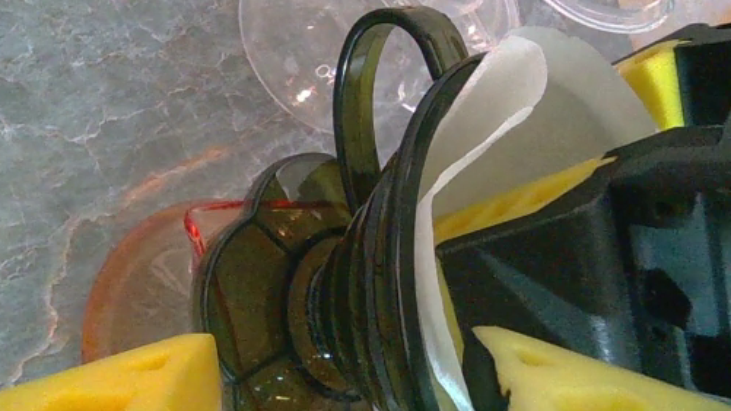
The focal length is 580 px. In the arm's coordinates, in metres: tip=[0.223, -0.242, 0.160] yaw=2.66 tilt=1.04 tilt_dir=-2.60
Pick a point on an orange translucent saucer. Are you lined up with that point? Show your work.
Orange translucent saucer: pixel (136, 277)
Going straight down, the gripper lands at: (340, 359)
Error right in the image ≈ 0.021 m (measured in the arm's xy plane; from this camera angle, the point appears left of the landing spot)
Error up in the image ≈ 0.033 m
Image right, in the arm's axes = (cos(yaw), sin(yaw)) = (cos(2.66), sin(2.66)) = (-0.886, 0.463)
Image up, in the arm's axes = (-sin(yaw), cos(yaw)) = (-0.463, -0.886)
Move = error right * image right + error up * image up = 0.021 * (-0.886, 0.463) + 0.033 * (-0.463, -0.886) = (-0.034, -0.020) m
Goal = tip + move = (0.223, -0.242) + (-0.034, -0.020) = (0.189, -0.262) m
Distance to move = sqrt((-0.034)^2 + (-0.020)^2) = 0.039 m
Lined up (within 0.02 m)? 0.039 >= 0.02, so no
